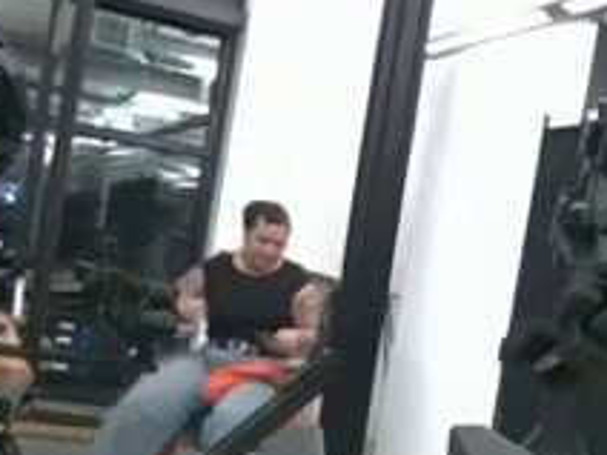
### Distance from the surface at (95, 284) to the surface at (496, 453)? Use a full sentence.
From the surface at (496, 453) to the surface at (95, 284) it is 263 centimeters.

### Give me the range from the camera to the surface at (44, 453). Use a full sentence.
The picture puts the surface at (44, 453) at a depth of 363 centimeters.

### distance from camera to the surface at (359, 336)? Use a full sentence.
The distance from the camera to the surface at (359, 336) is 80 centimeters.

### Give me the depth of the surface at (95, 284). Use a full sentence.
The distance from the camera to the surface at (95, 284) comes out to 265 centimeters.

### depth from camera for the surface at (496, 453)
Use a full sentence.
The surface at (496, 453) has a depth from the camera of 9 centimeters.

